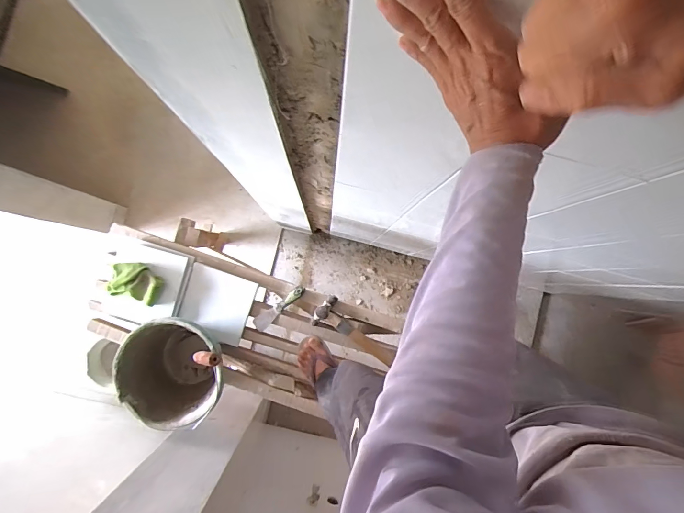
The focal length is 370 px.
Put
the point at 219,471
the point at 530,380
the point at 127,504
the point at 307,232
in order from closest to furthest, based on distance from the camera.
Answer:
the point at 530,380 < the point at 127,504 < the point at 219,471 < the point at 307,232

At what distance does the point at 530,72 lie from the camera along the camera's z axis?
0.180m

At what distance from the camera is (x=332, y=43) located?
14.67 inches

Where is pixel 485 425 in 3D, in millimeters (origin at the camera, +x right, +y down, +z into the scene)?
(89, 105, 230)

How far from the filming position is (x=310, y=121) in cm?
59.2

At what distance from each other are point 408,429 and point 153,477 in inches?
30.04

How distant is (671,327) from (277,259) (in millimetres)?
2086

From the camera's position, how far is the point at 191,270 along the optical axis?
1.109 meters

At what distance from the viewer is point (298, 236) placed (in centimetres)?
196.9

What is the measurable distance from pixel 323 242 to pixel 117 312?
1.041 meters

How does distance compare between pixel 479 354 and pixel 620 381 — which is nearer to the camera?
pixel 479 354

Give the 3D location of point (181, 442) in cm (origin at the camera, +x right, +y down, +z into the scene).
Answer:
(-37.4, 43.3, 86.4)

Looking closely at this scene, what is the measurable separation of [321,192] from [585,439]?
0.847 metres

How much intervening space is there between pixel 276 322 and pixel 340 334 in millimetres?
198

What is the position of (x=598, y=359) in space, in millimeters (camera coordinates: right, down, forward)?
(1420, 572, 2058)

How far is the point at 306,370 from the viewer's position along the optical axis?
3.644 ft

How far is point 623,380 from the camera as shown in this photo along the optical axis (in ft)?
6.795

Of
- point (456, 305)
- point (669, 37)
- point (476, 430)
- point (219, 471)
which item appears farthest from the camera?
point (219, 471)

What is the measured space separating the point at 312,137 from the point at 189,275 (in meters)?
0.649

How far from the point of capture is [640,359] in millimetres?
2066

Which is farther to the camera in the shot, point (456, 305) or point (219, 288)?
point (219, 288)

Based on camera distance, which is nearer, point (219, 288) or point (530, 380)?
point (530, 380)

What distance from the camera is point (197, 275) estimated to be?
110.7 cm
